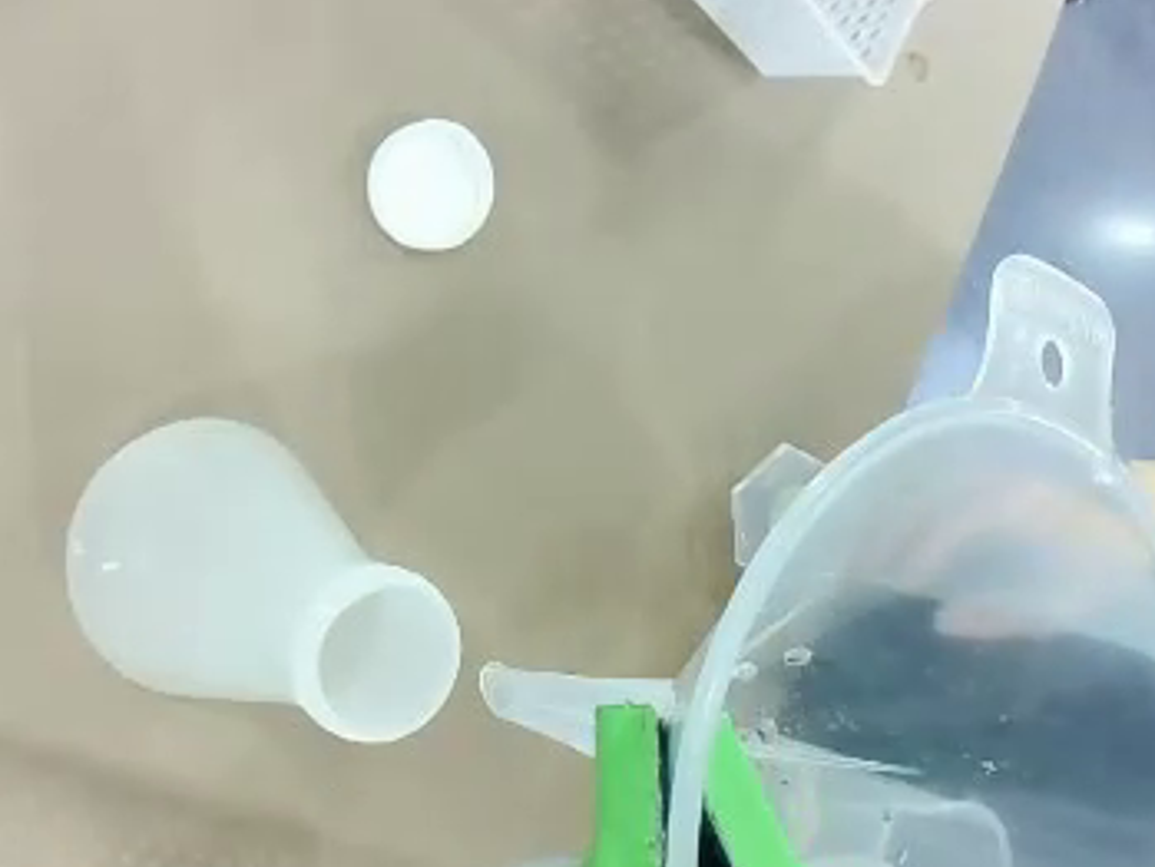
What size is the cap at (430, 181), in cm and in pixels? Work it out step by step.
Real size ≈ 5.5 cm
Opposite edges: (430, 120), (430, 253)
Size in pixels = 253 - 120 = 133 px
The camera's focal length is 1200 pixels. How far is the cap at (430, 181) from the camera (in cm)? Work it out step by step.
Distance from the camera = focal length · real size / size in pixels = 1200 · 5.5 / 133 = 49.6 cm
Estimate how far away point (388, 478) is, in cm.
48.7
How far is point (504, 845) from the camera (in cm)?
54.4
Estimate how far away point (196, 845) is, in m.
0.45
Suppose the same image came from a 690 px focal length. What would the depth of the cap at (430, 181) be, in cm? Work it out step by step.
Distance from the camera = focal length · real size / size in pixels = 690 · 5.5 / 133 = 28.5 cm
